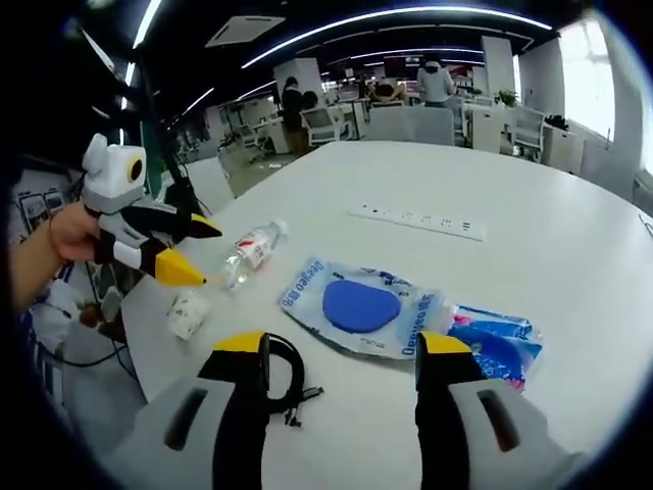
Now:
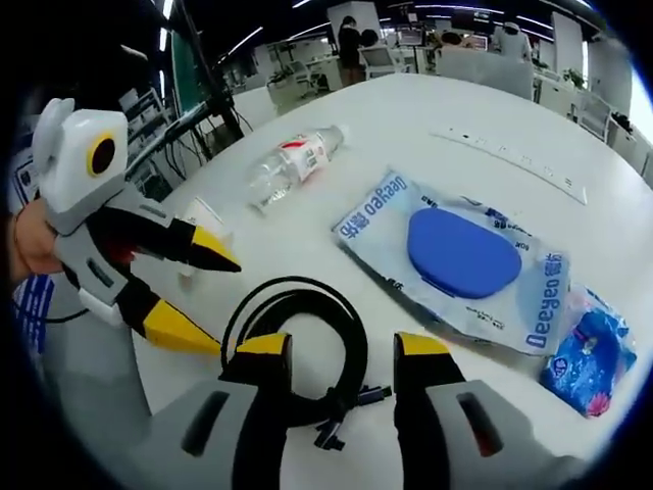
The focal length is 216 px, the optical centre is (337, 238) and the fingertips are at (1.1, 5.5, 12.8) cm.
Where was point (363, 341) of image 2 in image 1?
[301, 364]
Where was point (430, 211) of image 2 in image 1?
[338, 282]
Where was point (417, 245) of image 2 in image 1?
[329, 306]
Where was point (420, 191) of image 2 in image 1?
[332, 269]
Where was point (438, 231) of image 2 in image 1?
[343, 295]
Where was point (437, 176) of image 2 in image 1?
[346, 253]
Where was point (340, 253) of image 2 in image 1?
[283, 317]
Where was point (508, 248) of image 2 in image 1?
[391, 298]
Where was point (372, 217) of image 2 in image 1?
[302, 292]
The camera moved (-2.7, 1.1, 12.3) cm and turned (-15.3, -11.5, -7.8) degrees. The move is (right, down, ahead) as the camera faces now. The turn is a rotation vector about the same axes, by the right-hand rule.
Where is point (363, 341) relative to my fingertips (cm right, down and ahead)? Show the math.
Same point in image 1: (301, 364)
Lens distortion: too large to triangulate
Estimated depth ≈ 12.9 cm
Right of the camera ≈ 1.7 cm
Down from the camera ≈ 6.7 cm
Offset = (right, down, depth) - fingertips = (1.7, 6.7, 12.9) - (1.1, 5.5, 12.8) = (0.6, 1.2, 0.1) cm
If I closed now, would that point be between the fingertips? maybe
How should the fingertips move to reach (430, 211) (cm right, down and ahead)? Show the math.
Same point in image 1: (338, 282)
Lens distortion: too large to triangulate
Estimated depth ≈ 18.8 cm
Right of the camera ≈ 8.7 cm
Down from the camera ≈ -2.5 cm
Offset = (right, down, depth) - fingertips = (8.7, -2.5, 18.8) - (1.1, 5.5, 12.8) = (7.6, -8.0, 6.0) cm
If I closed now, would that point be between the fingertips? no
